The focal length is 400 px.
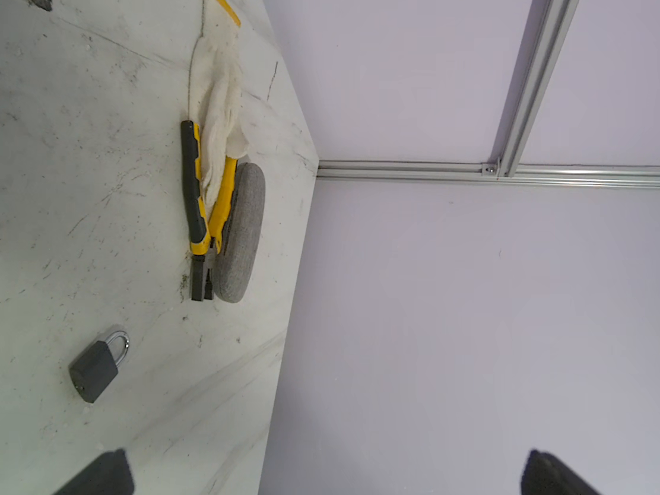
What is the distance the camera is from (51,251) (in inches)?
10.46

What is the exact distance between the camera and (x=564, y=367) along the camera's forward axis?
27.24 inches

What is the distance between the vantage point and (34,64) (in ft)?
0.81

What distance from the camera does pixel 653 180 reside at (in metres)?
0.74

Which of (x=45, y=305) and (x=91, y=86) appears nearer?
(x=45, y=305)

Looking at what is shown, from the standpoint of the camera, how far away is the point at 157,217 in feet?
1.21

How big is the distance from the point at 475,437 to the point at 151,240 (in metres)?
0.61

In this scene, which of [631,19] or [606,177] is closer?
[631,19]

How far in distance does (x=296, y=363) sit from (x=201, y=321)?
0.37 m

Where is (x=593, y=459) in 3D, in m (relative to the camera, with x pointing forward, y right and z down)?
(0.640, 0.424, 0.319)

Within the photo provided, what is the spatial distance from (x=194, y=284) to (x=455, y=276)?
530 mm

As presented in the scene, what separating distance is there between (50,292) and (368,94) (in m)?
0.57

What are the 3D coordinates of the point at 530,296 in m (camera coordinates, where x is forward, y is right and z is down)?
(0.741, 0.372, 0.085)

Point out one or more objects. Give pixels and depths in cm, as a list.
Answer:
- padlock (98, 368): 29.6 cm

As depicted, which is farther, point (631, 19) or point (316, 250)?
point (316, 250)

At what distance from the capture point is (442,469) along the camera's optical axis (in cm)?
67.7

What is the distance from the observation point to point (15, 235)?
0.24 meters

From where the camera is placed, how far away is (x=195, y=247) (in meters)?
0.41
